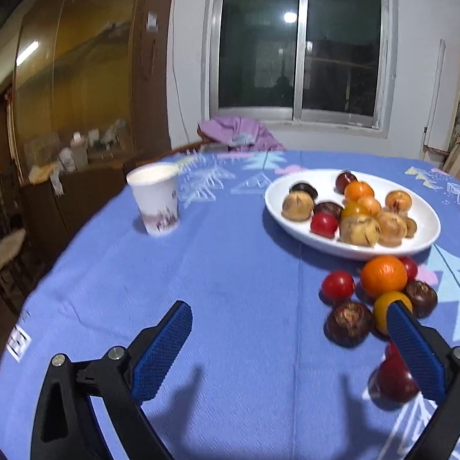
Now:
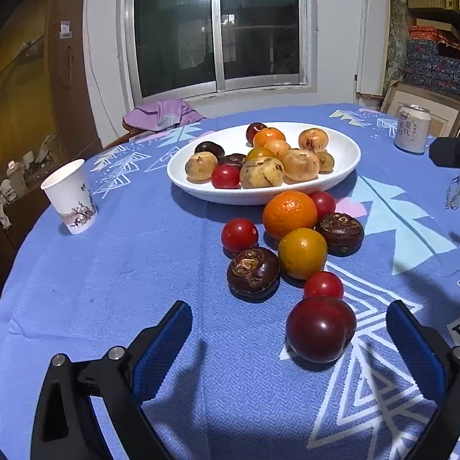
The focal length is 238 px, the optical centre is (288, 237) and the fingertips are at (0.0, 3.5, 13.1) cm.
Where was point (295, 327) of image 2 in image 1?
[384, 376]
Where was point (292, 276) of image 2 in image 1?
[380, 330]
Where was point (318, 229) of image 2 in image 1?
[406, 293]
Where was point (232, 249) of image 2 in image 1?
[333, 298]
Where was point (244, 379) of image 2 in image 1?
[331, 411]
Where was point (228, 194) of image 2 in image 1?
[327, 243]
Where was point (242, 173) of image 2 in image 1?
[344, 227]
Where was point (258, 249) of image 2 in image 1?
[356, 303]
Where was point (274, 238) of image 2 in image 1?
[370, 295]
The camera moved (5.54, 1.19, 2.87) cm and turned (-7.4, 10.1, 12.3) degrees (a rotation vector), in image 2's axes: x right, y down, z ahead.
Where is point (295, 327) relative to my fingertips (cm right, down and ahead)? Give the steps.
Match in image 1: (384, 376)
Lens distortion: too large to triangulate
Depth by eye ~ 12.2 cm
Right of the camera ~ 0.4 cm
Down from the camera ~ 4.8 cm
From the fingertips = (right, down, depth) - fingertips = (0.4, 4.8, 12.2) - (0.0, 3.5, 13.1) = (0.4, 1.3, -0.9) cm
Between the fingers? maybe
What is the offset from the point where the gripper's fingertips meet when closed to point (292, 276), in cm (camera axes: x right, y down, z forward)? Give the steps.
Match in image 1: (380, 330)
Lens distortion: too large to triangulate
Depth by eye ~ 17.2 cm
Right of the camera = (x - centre x) * depth / focal length = (292 - 288) * 17.2 / 238 = 0.3 cm
Down from the camera = (y - centre y) * depth / focal length = (276 - 237) * 17.2 / 238 = 2.8 cm
From the fingertips = (right, down, depth) - fingertips = (0.3, 2.8, 17.2) - (0.0, 3.5, 13.1) = (0.3, -0.7, 4.1) cm
Between the fingers? no
